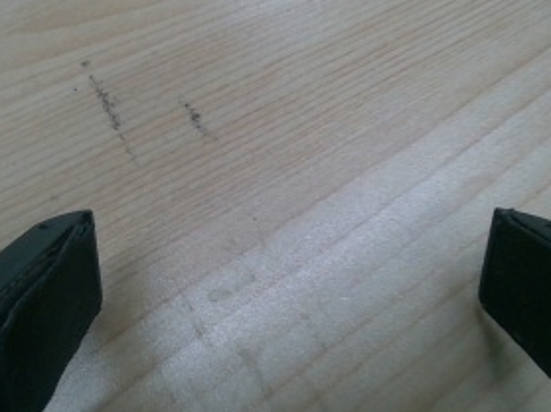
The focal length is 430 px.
**The spot at (443, 349) or the spot at (378, 89), farther from camera?**
The spot at (378, 89).

**i need the depth for the spot at (188, 334)**
4.0 inches.

**Which one's nearer, the spot at (471, 271) or the spot at (332, 64)?**
The spot at (471, 271).

**From this vantage point, how far off is the spot at (245, 239)?**
4.3 inches.

**How far is the spot at (358, 223) from me, looking through this camera?**
4.4 inches.

